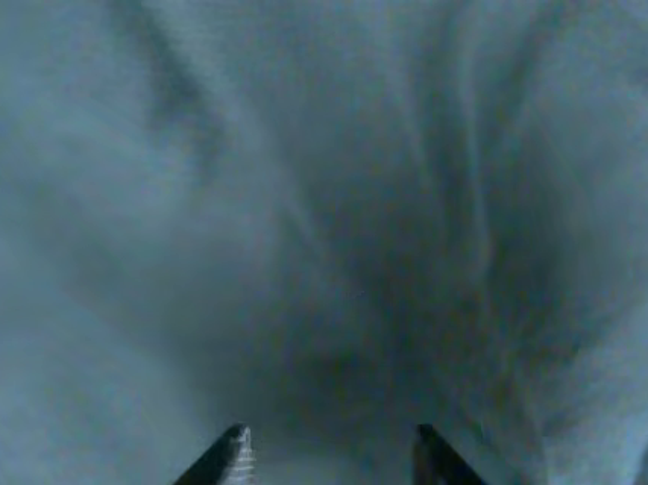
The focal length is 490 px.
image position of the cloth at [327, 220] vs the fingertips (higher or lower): higher
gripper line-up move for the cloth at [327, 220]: 0.1 in to the left, 1.0 in up
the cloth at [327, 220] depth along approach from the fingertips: 2.4 in
